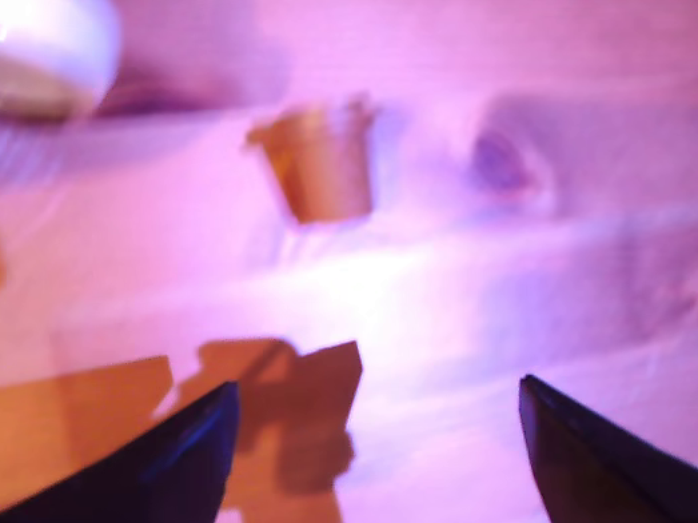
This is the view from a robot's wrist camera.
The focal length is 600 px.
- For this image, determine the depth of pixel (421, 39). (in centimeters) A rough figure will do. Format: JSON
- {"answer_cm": 19}
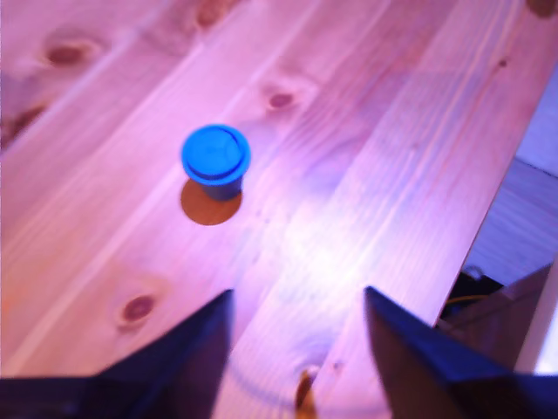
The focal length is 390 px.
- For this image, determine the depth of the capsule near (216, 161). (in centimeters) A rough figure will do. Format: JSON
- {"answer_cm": 20}
